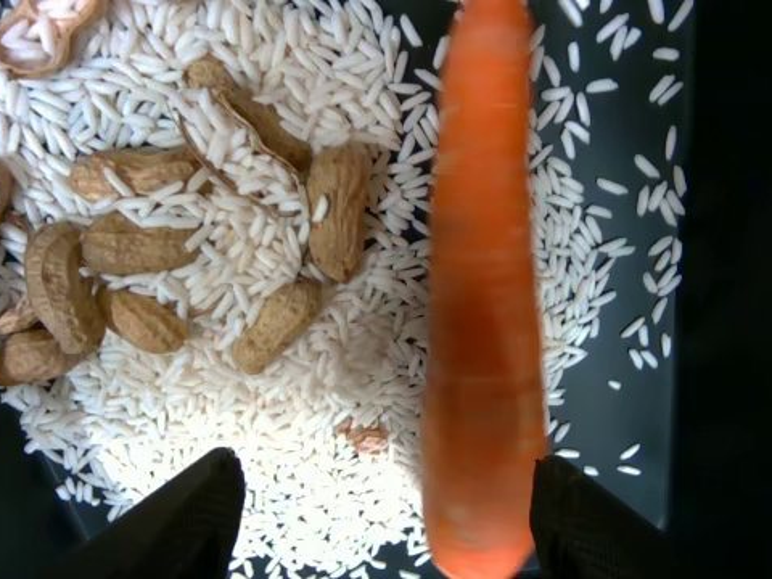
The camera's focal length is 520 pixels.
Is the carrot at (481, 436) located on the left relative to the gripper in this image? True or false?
false
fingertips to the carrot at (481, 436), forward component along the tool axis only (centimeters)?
1.4 centimeters
